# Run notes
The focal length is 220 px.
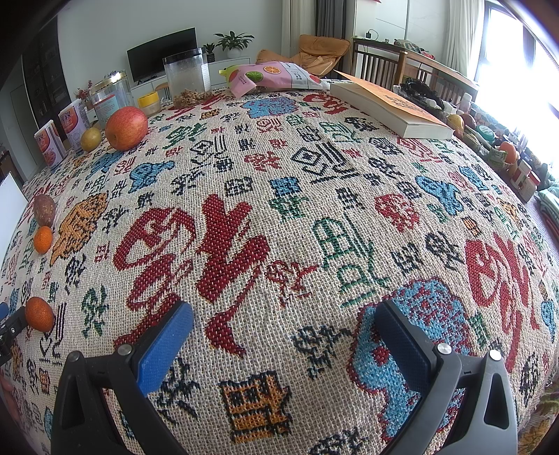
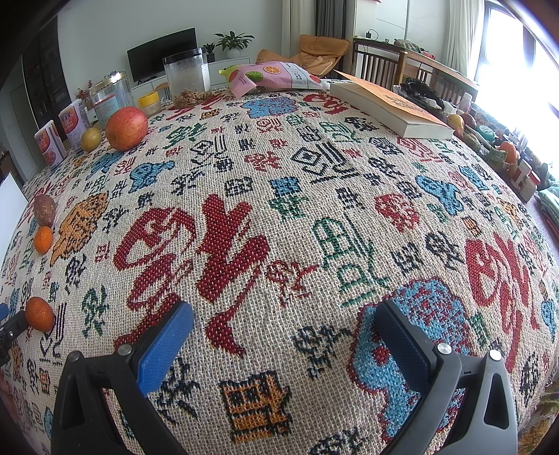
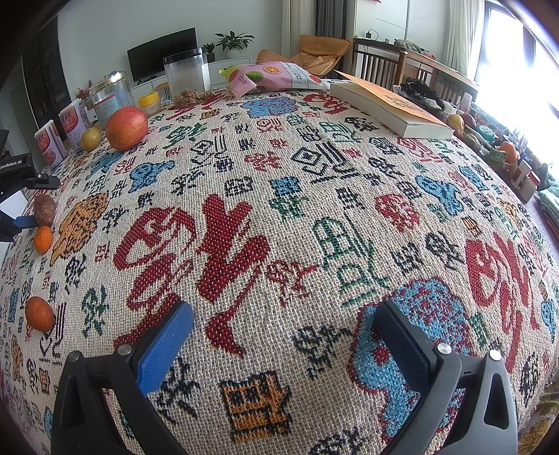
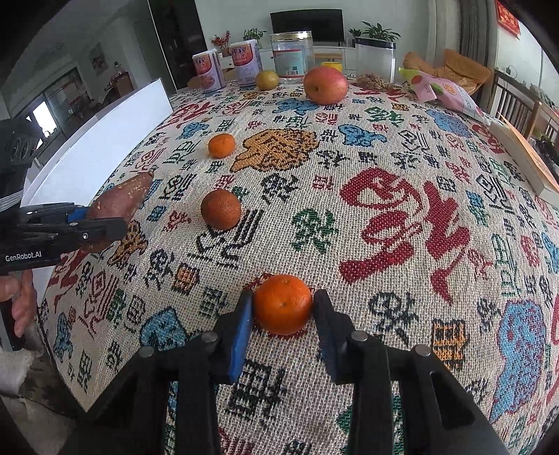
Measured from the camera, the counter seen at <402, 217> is 16 centimetres away.
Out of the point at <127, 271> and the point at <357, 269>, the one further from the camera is the point at <127, 271>.
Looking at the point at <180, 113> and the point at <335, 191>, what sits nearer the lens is the point at <335, 191>.
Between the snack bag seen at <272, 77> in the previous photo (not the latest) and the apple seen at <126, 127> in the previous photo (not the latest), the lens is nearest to the apple.
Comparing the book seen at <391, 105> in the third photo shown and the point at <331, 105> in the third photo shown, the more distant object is the point at <331, 105> in the third photo shown.
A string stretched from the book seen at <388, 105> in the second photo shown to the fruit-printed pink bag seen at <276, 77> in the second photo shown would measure 21 centimetres.
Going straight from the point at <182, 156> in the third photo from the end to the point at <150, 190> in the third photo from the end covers 6 centimetres.
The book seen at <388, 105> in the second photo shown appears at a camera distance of 25 centimetres.
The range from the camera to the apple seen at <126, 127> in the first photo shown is 21 centimetres.
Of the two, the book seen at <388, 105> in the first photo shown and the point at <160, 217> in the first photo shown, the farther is the book seen at <388, 105> in the first photo shown.
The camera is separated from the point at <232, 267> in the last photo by 15 centimetres.
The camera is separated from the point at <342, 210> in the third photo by 16 centimetres.
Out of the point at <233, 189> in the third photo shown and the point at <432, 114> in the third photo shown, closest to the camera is the point at <233, 189> in the third photo shown.
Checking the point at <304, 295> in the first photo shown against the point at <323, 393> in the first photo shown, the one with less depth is the point at <323, 393> in the first photo shown.
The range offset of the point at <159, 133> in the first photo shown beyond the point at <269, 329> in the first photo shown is 16 centimetres.
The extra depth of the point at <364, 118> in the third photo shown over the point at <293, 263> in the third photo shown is 14 centimetres.
